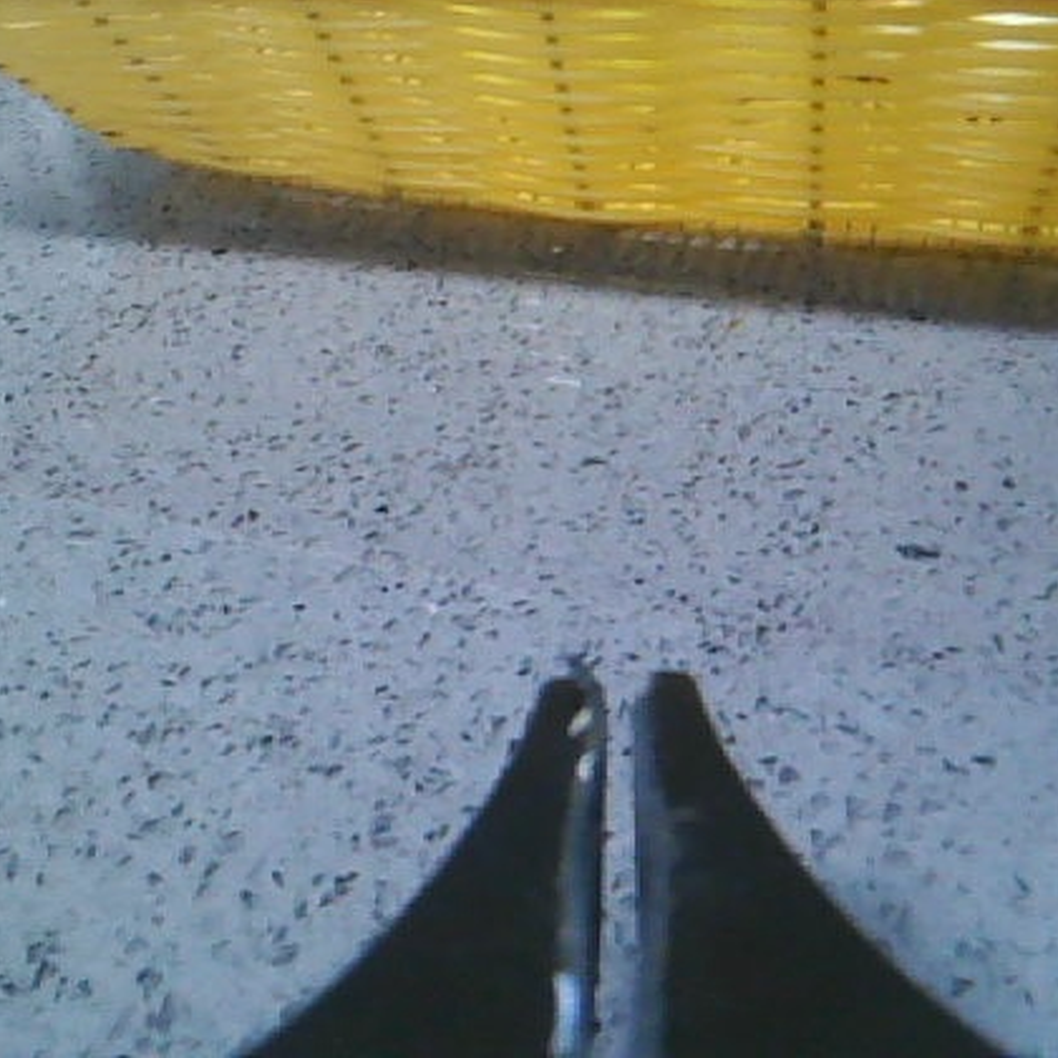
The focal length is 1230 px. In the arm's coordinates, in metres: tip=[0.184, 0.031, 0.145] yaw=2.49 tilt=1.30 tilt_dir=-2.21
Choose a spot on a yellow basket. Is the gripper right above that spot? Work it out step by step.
Yellow basket: pixel (618, 86)
Where the gripper would land: (634, 983)
Error right in the picture: about 0.005 m
Error up in the picture: about 0.141 m
Picture right, in the arm's axes = (cos(yaw), sin(yaw)) = (cos(2.49), sin(2.49)) = (-0.795, 0.606)
Picture up, in the arm's axes = (-sin(yaw), cos(yaw)) = (-0.606, -0.795)
Move = error right * picture right + error up * picture up = 0.005 * (-0.795, 0.606) + 0.141 * (-0.606, -0.795) = (-0.089, -0.109) m
Target = tip + move = (0.184, 0.031) + (-0.089, -0.109) = (0.095, -0.078) m
Distance to move = sqrt((-0.089)^2 + (-0.109)^2) = 0.141 m
Lined up (within 0.02 m)? 0.141 >= 0.02, so no
